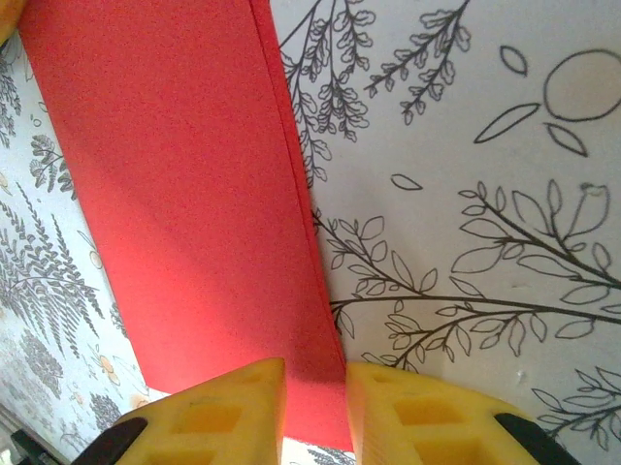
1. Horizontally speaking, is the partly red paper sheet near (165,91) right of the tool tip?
no
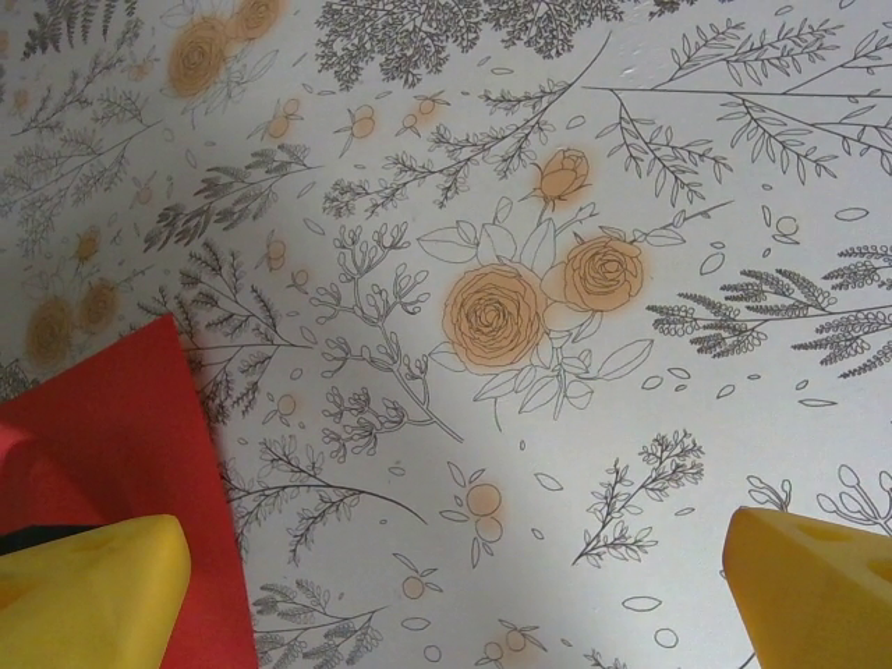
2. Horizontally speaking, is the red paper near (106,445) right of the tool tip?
no
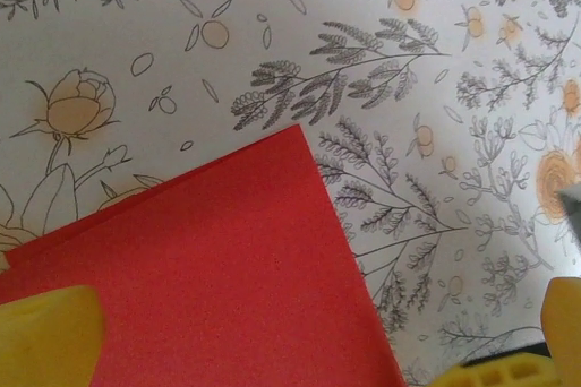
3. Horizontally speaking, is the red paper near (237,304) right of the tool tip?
no
